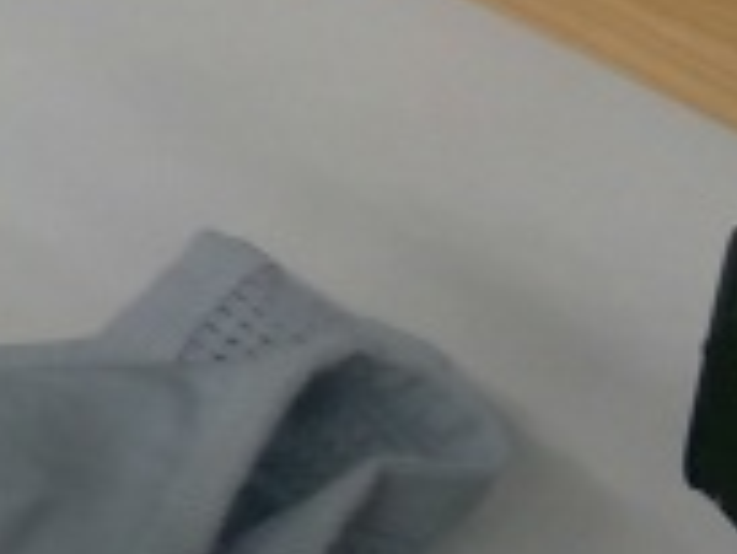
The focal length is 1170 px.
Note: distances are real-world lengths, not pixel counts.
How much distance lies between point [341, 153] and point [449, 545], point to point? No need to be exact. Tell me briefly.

Straight line: 8 cm.

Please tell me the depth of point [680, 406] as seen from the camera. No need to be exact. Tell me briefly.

Somewhere near 21 cm.

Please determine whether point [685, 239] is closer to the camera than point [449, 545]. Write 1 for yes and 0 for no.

0

